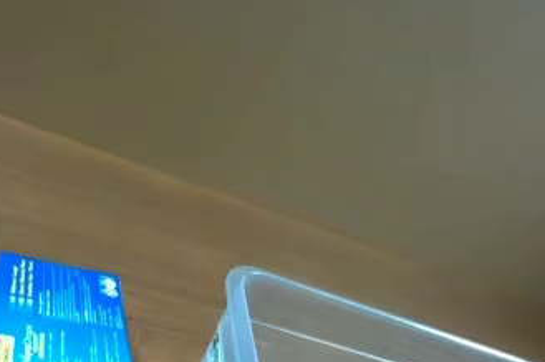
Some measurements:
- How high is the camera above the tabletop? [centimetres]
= 25
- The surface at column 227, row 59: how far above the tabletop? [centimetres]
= 15
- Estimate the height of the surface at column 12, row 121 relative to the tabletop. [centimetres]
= 0
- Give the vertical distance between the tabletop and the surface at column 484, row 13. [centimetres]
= 29
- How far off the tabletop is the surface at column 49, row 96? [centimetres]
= 4
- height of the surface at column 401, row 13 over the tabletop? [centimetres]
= 26
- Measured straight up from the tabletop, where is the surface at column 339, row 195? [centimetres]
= 5
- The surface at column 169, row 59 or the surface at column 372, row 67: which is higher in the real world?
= surface at column 372, row 67
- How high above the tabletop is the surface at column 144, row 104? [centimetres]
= 7
